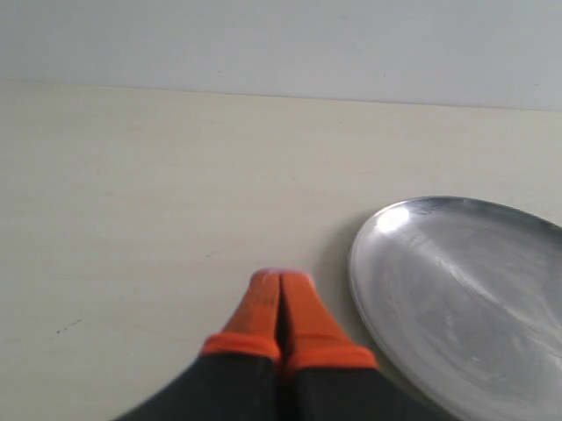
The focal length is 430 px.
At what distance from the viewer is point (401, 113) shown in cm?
65.3

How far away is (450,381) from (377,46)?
47.7 centimetres

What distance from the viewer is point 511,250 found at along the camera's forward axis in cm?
41.4

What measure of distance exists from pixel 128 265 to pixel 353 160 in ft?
0.954

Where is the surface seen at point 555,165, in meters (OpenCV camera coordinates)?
(0.355, -0.033, 0.563)

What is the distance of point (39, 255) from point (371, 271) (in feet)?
0.902

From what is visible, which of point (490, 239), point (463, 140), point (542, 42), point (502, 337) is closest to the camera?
point (502, 337)

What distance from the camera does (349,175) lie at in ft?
1.636

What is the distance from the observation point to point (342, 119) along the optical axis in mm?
618

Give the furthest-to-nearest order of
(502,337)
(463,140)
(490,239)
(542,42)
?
(542,42) → (463,140) → (490,239) → (502,337)

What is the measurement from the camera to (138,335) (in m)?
0.305

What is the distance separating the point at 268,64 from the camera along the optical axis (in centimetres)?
63.5

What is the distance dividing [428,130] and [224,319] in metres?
0.426

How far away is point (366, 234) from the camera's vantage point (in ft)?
1.311

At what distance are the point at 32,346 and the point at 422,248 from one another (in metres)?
0.322

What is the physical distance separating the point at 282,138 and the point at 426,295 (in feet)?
0.910

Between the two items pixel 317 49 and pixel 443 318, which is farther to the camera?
pixel 317 49

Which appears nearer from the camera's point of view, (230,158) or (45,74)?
(230,158)

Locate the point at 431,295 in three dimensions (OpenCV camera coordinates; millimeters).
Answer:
(126, 86, 361)

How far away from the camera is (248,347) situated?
0.079m

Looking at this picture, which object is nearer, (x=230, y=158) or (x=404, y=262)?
(x=404, y=262)

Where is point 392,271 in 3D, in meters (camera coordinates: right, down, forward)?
(0.098, 0.070, 0.376)

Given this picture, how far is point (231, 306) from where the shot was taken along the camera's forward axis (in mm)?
332
